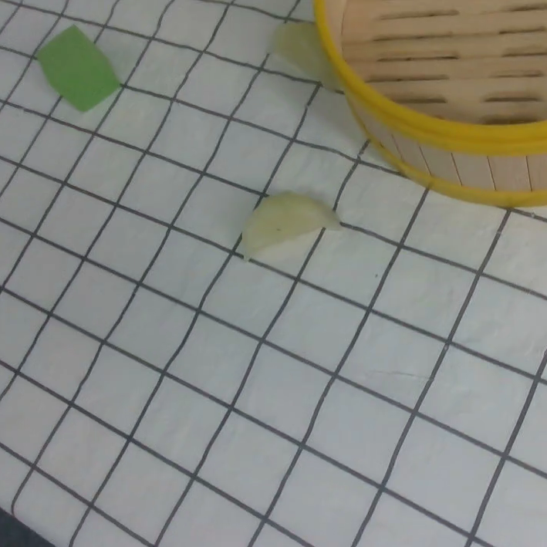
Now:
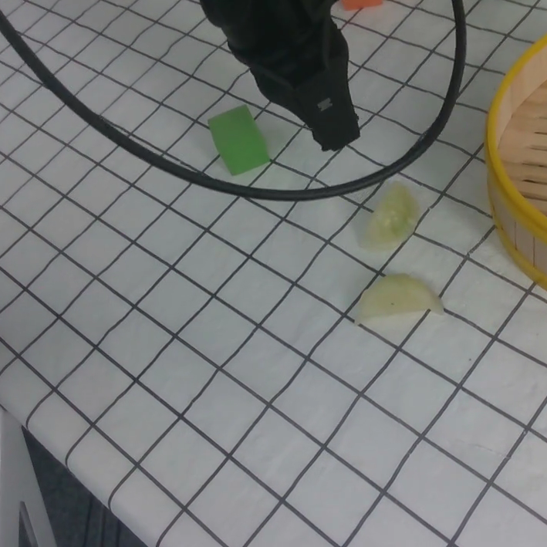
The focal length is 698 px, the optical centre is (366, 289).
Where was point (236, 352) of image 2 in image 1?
[119, 320]
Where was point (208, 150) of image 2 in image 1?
[49, 88]
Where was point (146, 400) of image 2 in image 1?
[32, 392]
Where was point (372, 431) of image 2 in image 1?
[280, 380]
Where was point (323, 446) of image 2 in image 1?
[230, 407]
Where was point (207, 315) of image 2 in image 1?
[81, 283]
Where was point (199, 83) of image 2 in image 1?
[29, 11]
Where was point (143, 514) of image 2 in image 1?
[49, 518]
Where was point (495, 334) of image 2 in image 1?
[400, 241]
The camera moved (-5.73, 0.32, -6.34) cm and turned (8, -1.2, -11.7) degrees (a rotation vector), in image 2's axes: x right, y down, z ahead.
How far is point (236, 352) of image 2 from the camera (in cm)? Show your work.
Match in image 1: (119, 320)
Lens distortion: small
Without the rotation = (119, 320) rotated by (-8, 1.2, 11.7) degrees = (122, 368)
Disparity in x = 122 − 236 = -114 px
Pixels from centre = 122 − 366 = -244 px
Depth = (focal length × move right − pixels from centre × move ahead) / disparity = (698 × (-5.73) − (-244) × (-6.34)) / (-114) = (-3999.54 − 1546.96) / (-114) = -5546.5 / (-114) = 48.7 cm
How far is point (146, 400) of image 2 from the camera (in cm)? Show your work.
Match in image 1: (32, 392)
Lens distortion: small
Without the rotation = (32, 392) rotated by (-8, 1.2, 11.7) degrees = (18, 422)
Disparity in x = 18 − 146 = -128 px
Pixels from centre = 18 − 366 = -348 px
Depth = (focal length × move right − pixels from centre × move ahead) / disparity = (698 × (-5.73) − (-348) × (-6.34)) / (-128) = (-3999.54 − 2206.32) / (-128) = -6205.86 / (-128) = 48.5 cm
